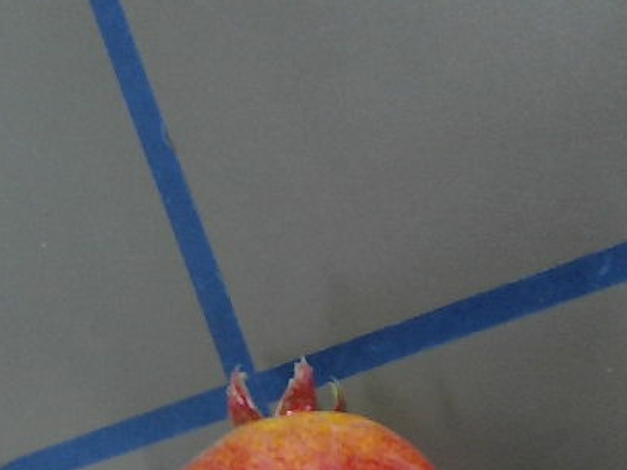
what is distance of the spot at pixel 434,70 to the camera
about 20.6 centimetres
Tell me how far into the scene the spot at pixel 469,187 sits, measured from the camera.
about 20.3 centimetres
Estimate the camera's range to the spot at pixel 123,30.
about 23.3 centimetres
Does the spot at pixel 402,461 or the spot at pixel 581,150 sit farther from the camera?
the spot at pixel 581,150
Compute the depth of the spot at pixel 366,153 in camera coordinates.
about 21.1 centimetres
